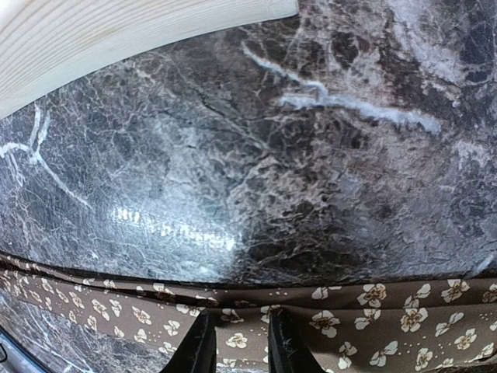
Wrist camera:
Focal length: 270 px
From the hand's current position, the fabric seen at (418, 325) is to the right.
